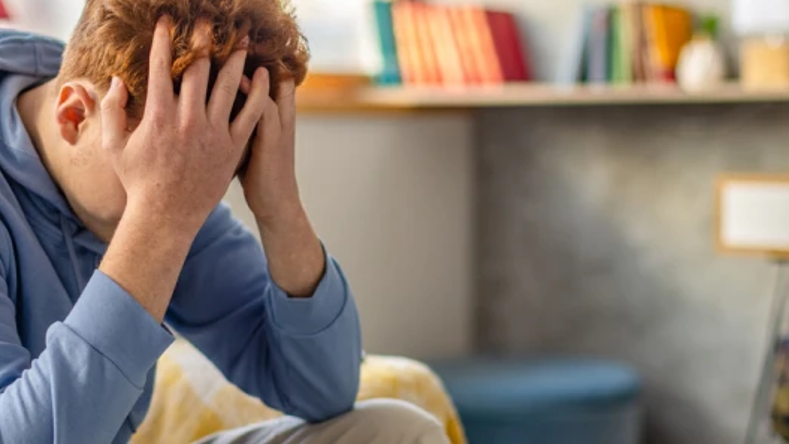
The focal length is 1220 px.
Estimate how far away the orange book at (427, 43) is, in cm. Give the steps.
Endpoints: (421, 2), (433, 85)
True size: about 22.5 cm
Size in pixels = sqrt((433 - 421)^2 + (85 - 2)^2) = 84 px
Distance from the camera = focal length * true size / size in pixels = 1220 * 22.5 / 84 = 326.8 cm
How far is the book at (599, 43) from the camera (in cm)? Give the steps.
Endpoints: (599, 3), (597, 83)
True size: about 20.2 cm
Size in pixels = sqrt((599 - 597)^2 + (83 - 3)^2) = 80 px
Distance from the camera = focal length * true size / size in pixels = 1220 * 20.2 / 80 = 308.1 cm
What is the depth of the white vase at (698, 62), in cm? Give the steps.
Endpoints: (700, 32), (700, 92)
True size: about 14.5 cm
Size in pixels = 92 - 32 = 60 px
Distance from the camera = focal length * true size / size in pixels = 1220 * 14.5 / 60 = 294.8 cm
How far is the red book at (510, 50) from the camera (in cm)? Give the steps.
Endpoints: (499, 11), (518, 81)
True size: about 20.1 cm
Size in pixels = sqrt((518 - 499)^2 + (81 - 11)^2) = 73 px
Distance from the camera = focal length * true size / size in pixels = 1220 * 20.1 / 73 = 335.9 cm
